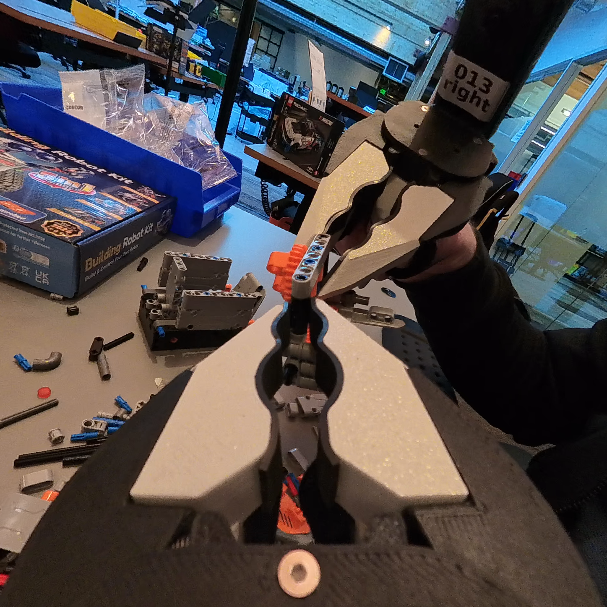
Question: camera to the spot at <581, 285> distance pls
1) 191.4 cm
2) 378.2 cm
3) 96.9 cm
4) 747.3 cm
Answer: 2

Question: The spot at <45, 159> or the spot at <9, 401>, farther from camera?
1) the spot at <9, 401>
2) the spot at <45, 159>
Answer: 2

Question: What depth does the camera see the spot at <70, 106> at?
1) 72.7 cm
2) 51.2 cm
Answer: 2

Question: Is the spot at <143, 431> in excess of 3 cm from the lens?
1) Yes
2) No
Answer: 1

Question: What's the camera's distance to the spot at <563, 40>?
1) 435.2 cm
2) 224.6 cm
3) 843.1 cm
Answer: 1

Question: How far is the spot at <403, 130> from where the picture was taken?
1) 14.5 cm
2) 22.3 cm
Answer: 2

